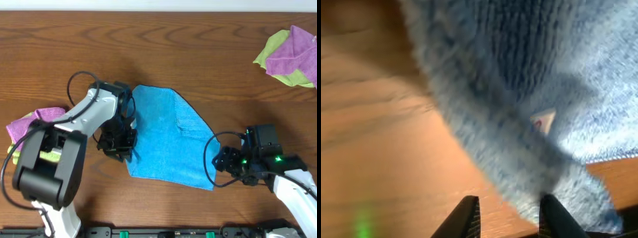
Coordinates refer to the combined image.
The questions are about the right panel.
The estimated depth of point (547, 199) from the camera is 87 mm.
Relative to the camera, the cloth at (572, 65) sits at a depth of 90 mm.
Point (426, 65) appears at a camera distance of 80 mm.
Looking at point (371, 143) and point (339, 57), the camera sits closer to point (339, 57).
Relative to the camera, point (358, 43) sits at a depth of 72 mm.
In camera coordinates, point (437, 197) has a depth of 151 mm.
From the lens, point (484, 224) is about 202 mm away.
